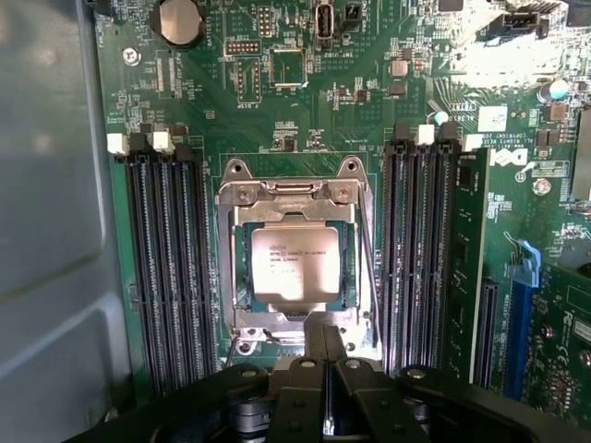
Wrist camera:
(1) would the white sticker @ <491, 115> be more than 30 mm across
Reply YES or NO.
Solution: NO
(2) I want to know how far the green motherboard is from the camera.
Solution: ~154 mm
